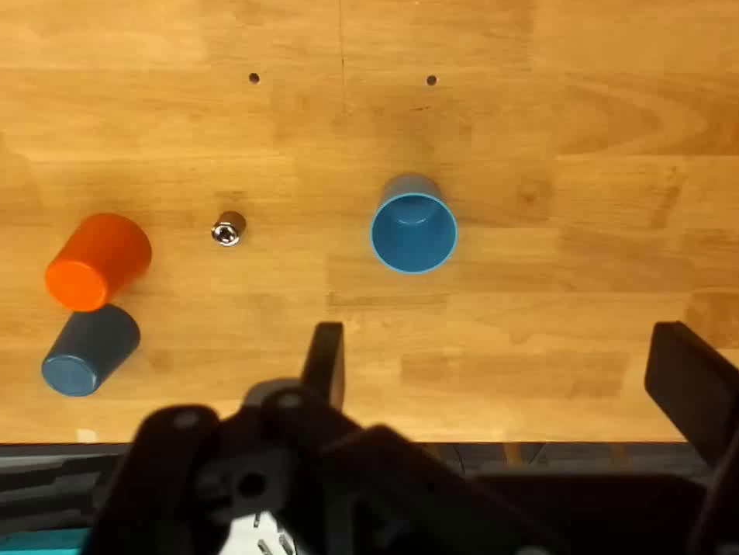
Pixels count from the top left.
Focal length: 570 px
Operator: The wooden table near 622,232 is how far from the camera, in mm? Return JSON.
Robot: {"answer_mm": 565}
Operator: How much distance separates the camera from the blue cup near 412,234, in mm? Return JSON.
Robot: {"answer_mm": 553}
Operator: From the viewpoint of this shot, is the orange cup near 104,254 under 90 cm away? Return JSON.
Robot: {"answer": true}
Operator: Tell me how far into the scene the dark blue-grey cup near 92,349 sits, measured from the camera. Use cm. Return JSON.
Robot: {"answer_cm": 59.1}
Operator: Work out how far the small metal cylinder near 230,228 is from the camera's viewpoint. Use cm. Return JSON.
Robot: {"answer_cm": 55.6}
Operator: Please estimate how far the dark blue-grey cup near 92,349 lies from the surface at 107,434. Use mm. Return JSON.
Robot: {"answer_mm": 201}
